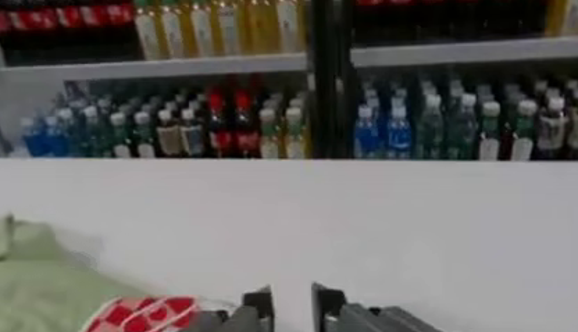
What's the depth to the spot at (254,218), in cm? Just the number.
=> 37.6
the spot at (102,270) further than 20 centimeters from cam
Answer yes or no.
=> Yes.
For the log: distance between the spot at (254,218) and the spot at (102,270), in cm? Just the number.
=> 12.4
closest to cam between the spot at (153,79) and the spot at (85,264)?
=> spot at (85,264)
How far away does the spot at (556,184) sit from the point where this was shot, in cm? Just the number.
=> 38.6
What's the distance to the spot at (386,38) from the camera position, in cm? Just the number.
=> 110.2
